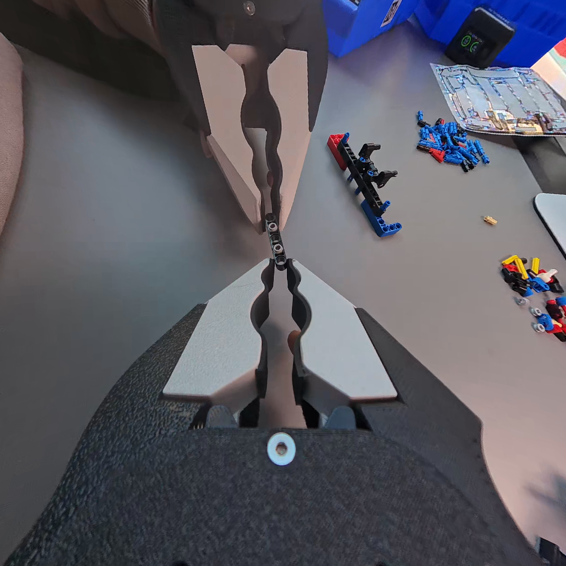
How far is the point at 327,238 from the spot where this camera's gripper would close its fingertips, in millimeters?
66

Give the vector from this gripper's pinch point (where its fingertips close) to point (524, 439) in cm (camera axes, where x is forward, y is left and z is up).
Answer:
(2.4, -17.9, -13.1)

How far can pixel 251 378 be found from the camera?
0.225 ft

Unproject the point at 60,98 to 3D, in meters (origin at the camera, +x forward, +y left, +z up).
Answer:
(0.187, 0.176, 0.146)

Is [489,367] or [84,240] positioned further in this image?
[489,367]

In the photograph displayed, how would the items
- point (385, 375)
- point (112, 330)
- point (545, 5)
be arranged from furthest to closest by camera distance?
point (545, 5)
point (112, 330)
point (385, 375)

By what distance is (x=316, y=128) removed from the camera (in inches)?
9.95

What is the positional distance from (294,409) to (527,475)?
0.17 metres

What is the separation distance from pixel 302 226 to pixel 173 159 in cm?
11.8

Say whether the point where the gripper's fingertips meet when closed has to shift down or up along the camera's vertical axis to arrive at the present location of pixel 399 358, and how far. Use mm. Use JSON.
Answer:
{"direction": "down", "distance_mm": 38}

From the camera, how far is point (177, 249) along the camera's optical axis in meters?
0.17

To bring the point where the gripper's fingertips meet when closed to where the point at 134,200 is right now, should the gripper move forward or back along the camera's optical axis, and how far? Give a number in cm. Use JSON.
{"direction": "forward", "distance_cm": 1.9}

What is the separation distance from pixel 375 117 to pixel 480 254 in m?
0.20

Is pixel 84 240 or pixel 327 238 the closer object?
pixel 84 240

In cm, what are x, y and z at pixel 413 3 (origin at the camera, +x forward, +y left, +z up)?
(39.2, -21.5, 46.2)

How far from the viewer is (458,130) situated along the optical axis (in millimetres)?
318

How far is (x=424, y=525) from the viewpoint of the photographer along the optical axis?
40 mm

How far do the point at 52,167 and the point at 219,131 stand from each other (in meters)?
0.13

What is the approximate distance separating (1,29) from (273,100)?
9.66 inches

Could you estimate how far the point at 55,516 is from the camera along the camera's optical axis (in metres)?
0.04

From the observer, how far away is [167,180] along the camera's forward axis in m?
0.18

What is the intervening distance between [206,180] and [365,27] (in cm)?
32.3

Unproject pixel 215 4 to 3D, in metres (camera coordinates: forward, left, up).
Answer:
(0.117, 0.033, 0.137)

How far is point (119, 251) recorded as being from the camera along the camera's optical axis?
6.09 inches

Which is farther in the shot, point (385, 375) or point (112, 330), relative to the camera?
point (112, 330)

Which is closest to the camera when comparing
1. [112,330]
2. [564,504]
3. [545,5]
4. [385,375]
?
[385,375]

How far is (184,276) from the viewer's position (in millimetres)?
159
